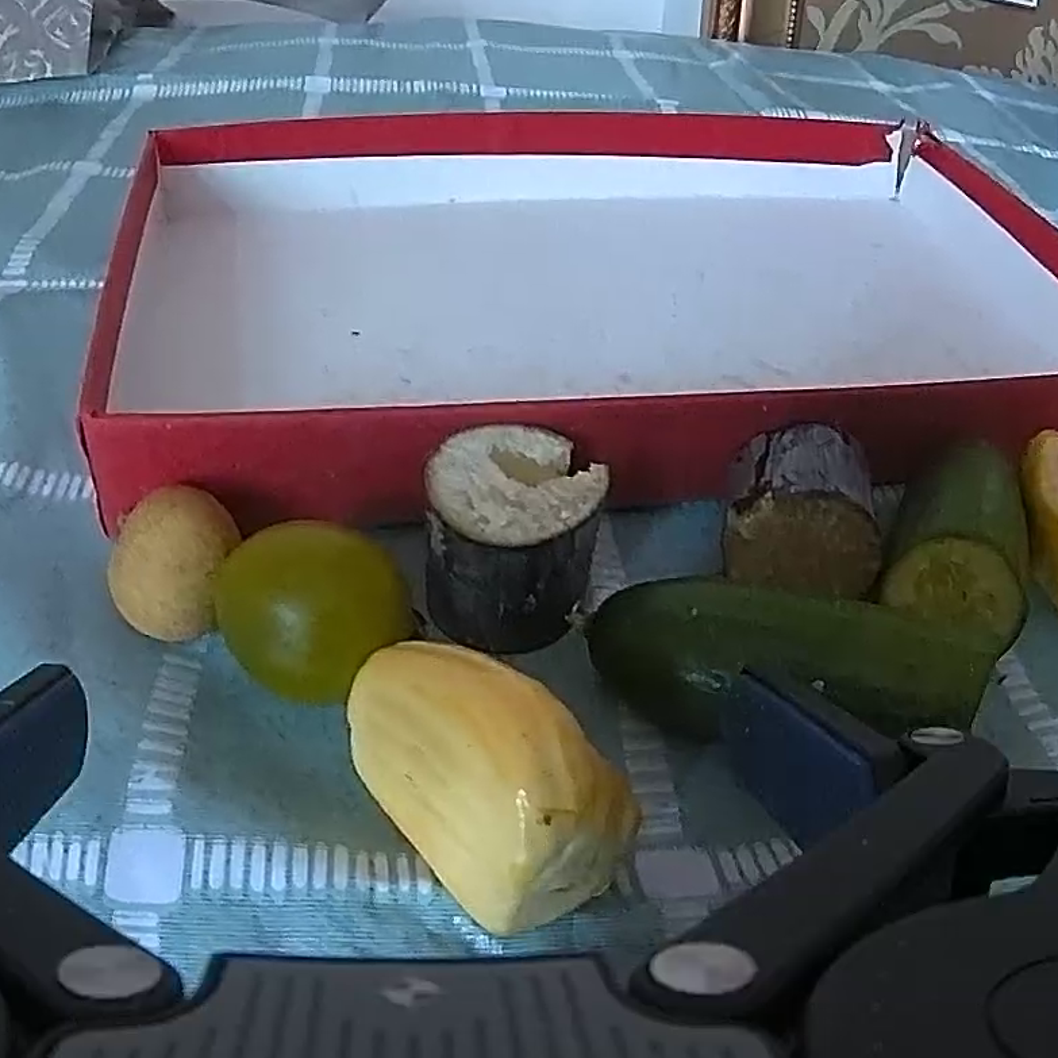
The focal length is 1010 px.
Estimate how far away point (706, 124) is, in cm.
38.2
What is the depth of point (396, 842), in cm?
16.3
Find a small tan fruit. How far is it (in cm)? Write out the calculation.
Location: (174, 542)
Edges: (148, 635), (192, 488)
Size in pixels = √((192 - 148)² + (635 - 488)²) = 153 px
Physical size ≈ 3.0 cm
Distance = focal length · physical size / size in pixels = 1010 · 3.0 / 153 = 19.8 cm
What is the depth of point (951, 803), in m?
0.075
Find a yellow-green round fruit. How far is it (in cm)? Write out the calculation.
Location: (310, 596)
Edges: (245, 668), (373, 543)
Size in pixels = √((373 - 245)² + (668 - 543)²) = 179 px
Physical size ≈ 3.2 cm
Distance = focal length · physical size / size in pixels = 1010 · 3.2 / 179 = 18.1 cm
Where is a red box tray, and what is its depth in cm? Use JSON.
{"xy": [324, 297], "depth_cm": 31.3}
